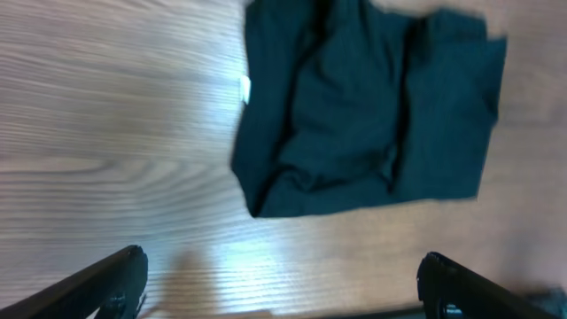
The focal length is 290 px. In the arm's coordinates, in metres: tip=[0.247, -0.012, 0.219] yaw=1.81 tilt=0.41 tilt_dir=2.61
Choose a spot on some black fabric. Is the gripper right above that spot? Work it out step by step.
Black fabric: at (370, 114)
Spot straight below the gripper: (222, 156)
Gap right in the picture ≈ 0.168 m
Gap up in the picture ≈ 0.047 m
Picture right, in the arm's axes = (cos(yaw), sin(yaw)) = (cos(1.81), sin(1.81)) = (-0.237, 0.972)
Picture up, in the arm's axes = (-sin(yaw), cos(yaw)) = (-0.972, -0.237)
Move = gap right * picture right + gap up * picture up = 0.168 * (-0.237, 0.972) + 0.047 * (-0.972, -0.237) = (-0.085, 0.152) m
New position = tip + move = (0.247, -0.012) + (-0.085, 0.152) = (0.162, 0.140) m
Length of the move = sqrt((-0.085)^2 + 0.152^2) = 0.174 m
Lined up (within 0.02 m)? 0.174 >= 0.02, so no
